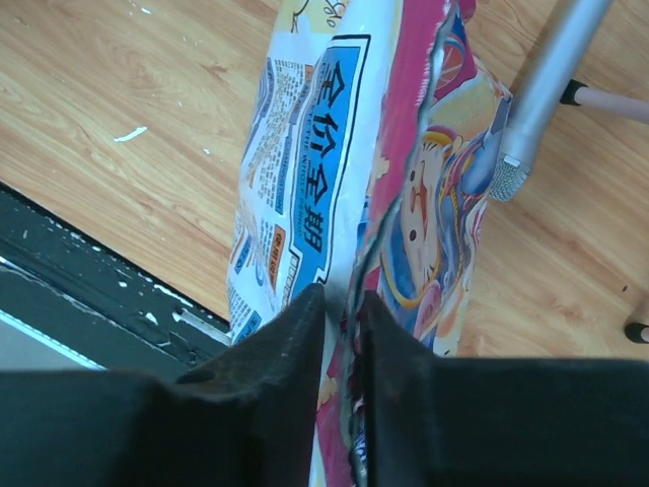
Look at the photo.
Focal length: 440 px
Find the real distance, not the image one, between the spot at (555, 251) and the spot at (610, 235). Answer in millimetres. Number only. Answer: 53
what depth is the spot at (313, 36) at
Answer in millimetres. Number only. Answer: 190
What is the true 3D distance from the spot at (461, 224) to the spot at (22, 172) (millimetres)? Number only. Answer: 415
